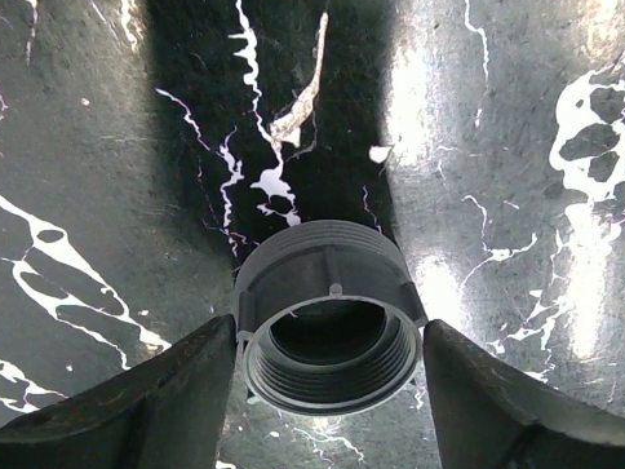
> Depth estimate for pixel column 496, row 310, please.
Looks like 0.179 metres.
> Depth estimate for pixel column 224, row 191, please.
Looks like 0.144 metres.
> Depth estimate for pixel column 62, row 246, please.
Looks like 0.150 metres.
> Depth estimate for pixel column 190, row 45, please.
Looks like 0.121 metres.
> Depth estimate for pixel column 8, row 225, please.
Looks like 0.145 metres.
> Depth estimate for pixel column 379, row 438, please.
Looks like 0.219 metres.
